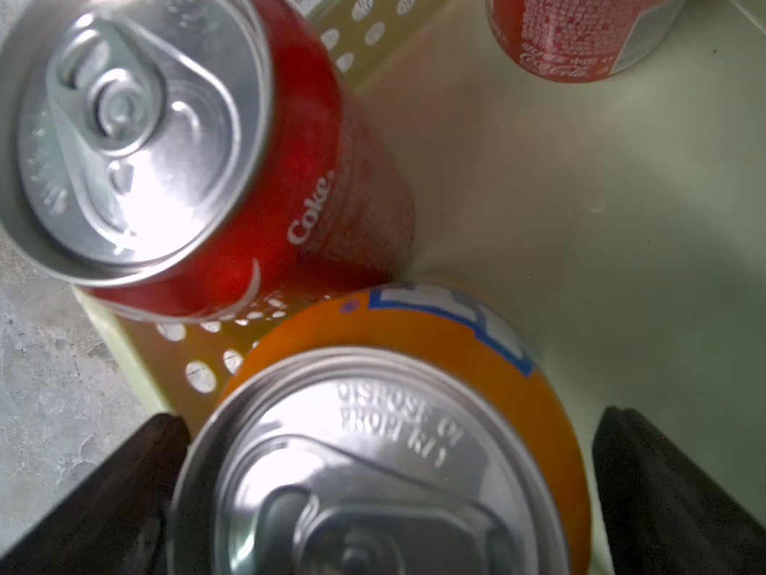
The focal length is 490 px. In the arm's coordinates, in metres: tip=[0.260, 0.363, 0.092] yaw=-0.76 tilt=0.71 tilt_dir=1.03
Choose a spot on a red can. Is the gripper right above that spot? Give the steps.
Red can: at (195, 180)
Where the gripper would land: (439, 445)
Offset right in the picture: about -0.031 m
Offset up in the picture: about 0.055 m
Picture right, in the arm's axes = (cos(yaw), sin(yaw)) = (cos(-0.76), sin(-0.76)) = (0.725, -0.689)
Picture up, in the arm's axes = (-sin(yaw), cos(yaw)) = (0.689, 0.725)
Move = offset right * picture right + offset up * picture up = -0.031 * (0.725, -0.689) + 0.055 * (0.689, 0.725) = (0.015, 0.061) m
Goal = tip + move = (0.260, 0.363) + (0.015, 0.061) = (0.275, 0.424) m
Length of the move = sqrt(0.015^2 + 0.061^2) = 0.063 m
Lined up (within 0.02 m)? 0.063 >= 0.02, so no
